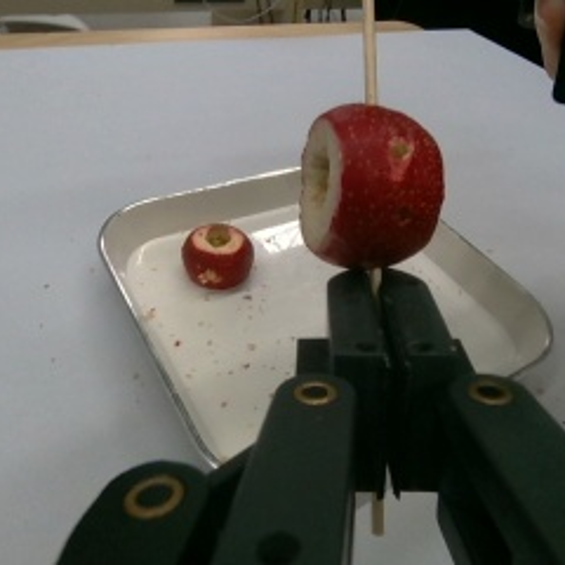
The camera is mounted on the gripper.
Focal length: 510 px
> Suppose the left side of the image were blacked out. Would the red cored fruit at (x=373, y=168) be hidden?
no
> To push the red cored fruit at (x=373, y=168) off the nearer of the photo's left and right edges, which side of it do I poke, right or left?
left
